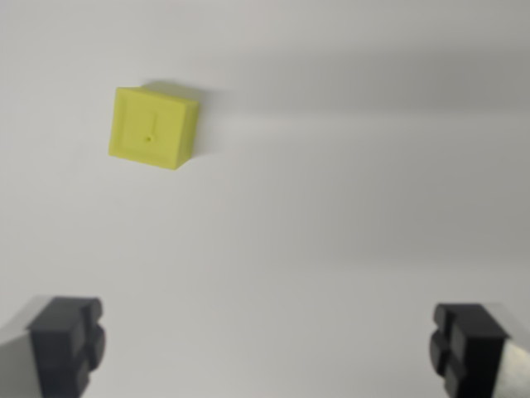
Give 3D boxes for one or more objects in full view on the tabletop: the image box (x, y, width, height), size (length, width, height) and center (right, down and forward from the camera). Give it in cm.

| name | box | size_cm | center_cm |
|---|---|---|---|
| yellow cube | [109, 88, 90, 81] | [5.9, 5.6, 5.1] | [-9.0, -6.2, 35.9] |

